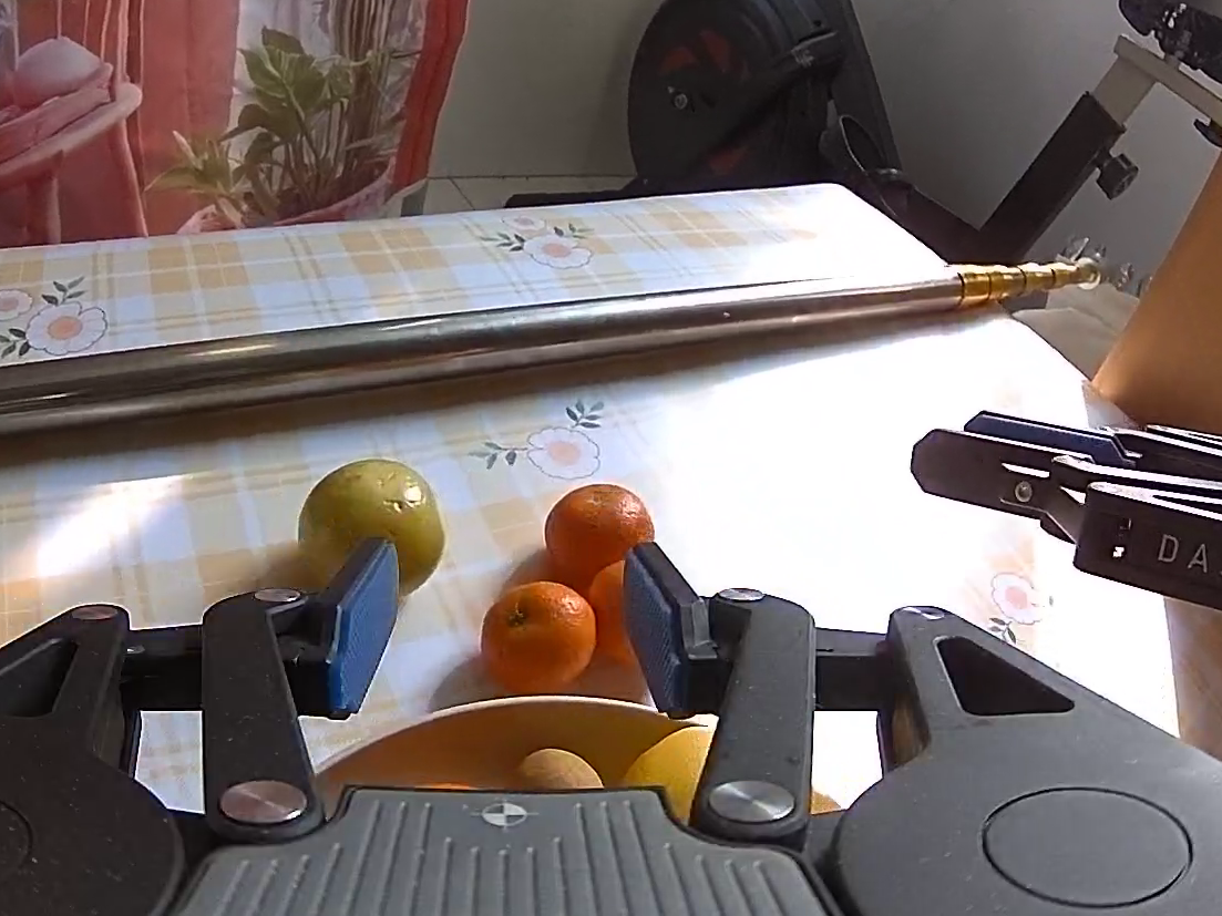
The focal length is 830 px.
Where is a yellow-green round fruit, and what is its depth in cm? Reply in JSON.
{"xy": [377, 494], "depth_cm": 24.7}
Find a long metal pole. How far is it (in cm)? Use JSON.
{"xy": [259, 369], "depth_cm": 30.9}
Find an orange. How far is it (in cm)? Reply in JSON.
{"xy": [536, 639], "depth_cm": 23.4}
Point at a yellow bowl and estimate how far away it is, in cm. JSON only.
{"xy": [475, 744], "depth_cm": 20.7}
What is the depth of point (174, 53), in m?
0.661
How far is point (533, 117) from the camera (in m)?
1.510
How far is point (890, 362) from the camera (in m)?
0.442
